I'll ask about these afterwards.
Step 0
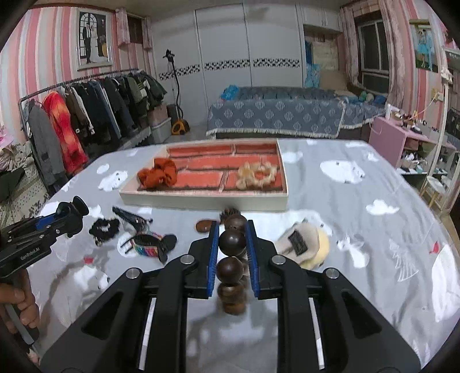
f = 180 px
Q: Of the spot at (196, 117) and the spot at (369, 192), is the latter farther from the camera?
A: No
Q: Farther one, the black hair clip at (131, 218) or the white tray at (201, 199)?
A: The white tray
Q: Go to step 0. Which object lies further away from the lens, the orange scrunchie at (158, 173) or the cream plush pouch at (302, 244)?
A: The orange scrunchie
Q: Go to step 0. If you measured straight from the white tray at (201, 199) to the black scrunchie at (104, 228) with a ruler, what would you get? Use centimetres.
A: 20.8 cm
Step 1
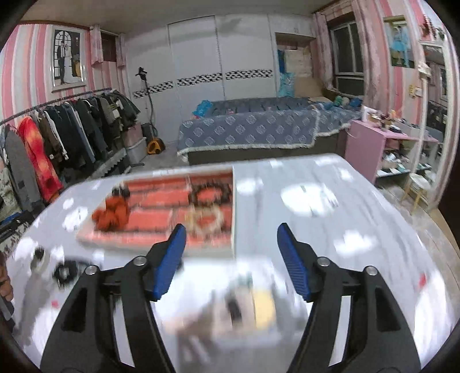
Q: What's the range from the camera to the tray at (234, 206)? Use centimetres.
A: 29.6 cm
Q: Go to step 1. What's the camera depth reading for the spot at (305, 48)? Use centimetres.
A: 262.5 cm
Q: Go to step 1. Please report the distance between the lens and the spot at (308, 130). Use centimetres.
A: 146.9 cm
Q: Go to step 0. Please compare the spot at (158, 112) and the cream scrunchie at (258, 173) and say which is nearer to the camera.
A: The cream scrunchie at (258, 173)
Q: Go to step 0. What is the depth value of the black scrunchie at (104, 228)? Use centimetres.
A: 27.6 cm
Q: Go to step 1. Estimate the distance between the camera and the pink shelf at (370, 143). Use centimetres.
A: 116.5 cm
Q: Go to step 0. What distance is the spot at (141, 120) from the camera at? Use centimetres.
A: 229.6 cm
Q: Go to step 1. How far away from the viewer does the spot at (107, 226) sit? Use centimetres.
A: 29.8 cm
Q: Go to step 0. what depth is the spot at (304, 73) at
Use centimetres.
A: 272.9 cm
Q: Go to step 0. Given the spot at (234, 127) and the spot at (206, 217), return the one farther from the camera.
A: The spot at (234, 127)
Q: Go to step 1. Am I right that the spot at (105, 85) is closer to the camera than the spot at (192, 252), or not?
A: No
